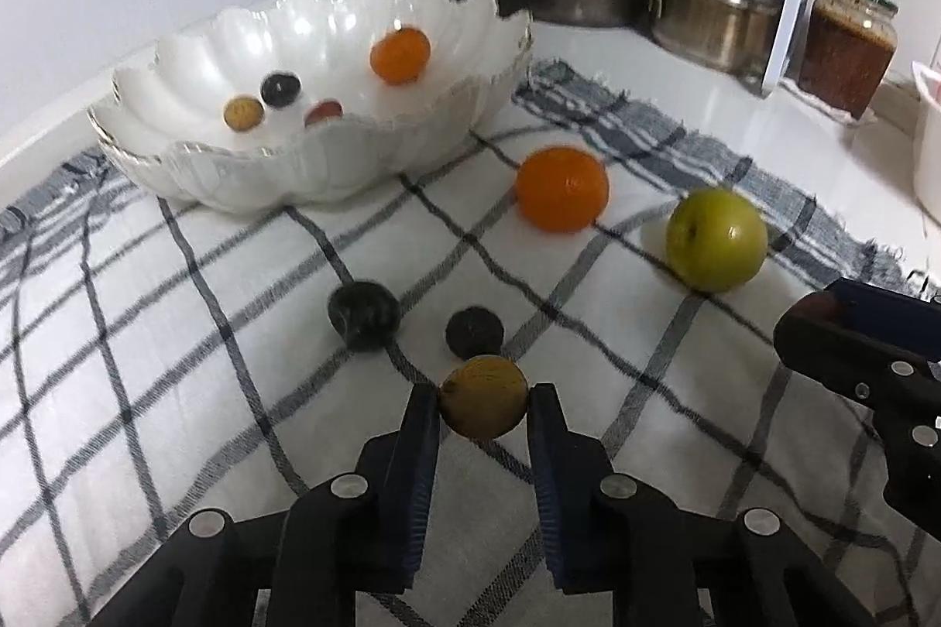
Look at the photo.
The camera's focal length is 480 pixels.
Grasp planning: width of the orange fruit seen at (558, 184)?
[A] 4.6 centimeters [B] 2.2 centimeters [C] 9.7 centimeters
[A] 4.6 centimeters
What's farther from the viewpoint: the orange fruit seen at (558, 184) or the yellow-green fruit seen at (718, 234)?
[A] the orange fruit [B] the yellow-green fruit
[A] the orange fruit
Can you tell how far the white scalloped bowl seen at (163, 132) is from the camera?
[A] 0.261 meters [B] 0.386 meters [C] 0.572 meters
[A] 0.261 meters
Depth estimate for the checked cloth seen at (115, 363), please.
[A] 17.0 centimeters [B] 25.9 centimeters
[A] 17.0 centimeters
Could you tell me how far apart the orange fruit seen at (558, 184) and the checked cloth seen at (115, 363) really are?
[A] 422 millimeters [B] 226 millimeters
[B] 226 millimeters
